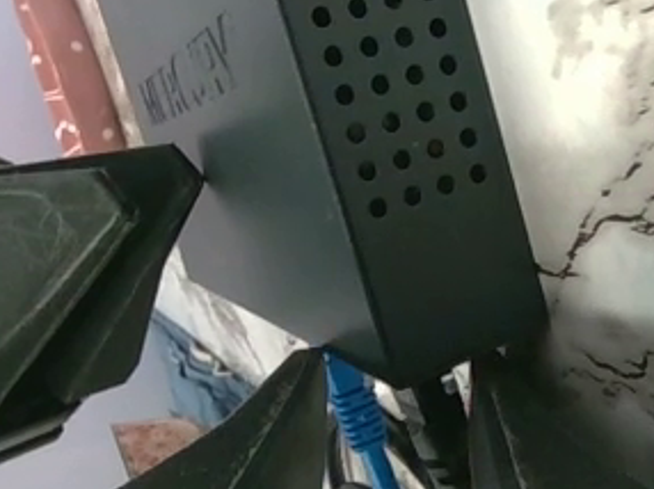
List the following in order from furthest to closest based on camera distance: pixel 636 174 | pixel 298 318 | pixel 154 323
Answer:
pixel 154 323 > pixel 298 318 > pixel 636 174

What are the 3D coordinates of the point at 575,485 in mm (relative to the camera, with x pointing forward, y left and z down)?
(86, -24, 24)

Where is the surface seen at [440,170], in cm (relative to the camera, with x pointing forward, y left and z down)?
(11.7, -1.5, -1.0)

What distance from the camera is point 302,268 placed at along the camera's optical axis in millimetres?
140

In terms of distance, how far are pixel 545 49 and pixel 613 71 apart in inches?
0.51

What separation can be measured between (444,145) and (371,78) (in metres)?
0.01

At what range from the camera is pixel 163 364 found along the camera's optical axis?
72.7 cm

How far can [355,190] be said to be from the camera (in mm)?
114

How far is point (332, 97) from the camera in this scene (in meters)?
0.11

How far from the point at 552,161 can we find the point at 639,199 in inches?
0.64

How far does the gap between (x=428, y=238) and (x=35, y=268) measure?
0.334 ft

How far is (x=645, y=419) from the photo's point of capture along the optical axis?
0.11m

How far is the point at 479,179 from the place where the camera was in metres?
0.12

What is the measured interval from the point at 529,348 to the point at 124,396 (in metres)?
0.66

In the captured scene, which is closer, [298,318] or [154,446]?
[298,318]

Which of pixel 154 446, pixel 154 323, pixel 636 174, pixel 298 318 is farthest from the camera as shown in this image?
pixel 154 323

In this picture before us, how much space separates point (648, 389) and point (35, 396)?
0.17 metres

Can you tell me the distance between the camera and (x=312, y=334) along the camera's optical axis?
15.1 centimetres

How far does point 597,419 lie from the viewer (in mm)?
121

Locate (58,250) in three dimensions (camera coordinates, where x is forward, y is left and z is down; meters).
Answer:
(0.186, 0.053, 0.001)

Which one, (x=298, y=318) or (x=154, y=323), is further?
(x=154, y=323)

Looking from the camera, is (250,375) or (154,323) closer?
(250,375)

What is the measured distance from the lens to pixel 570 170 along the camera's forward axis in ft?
0.35
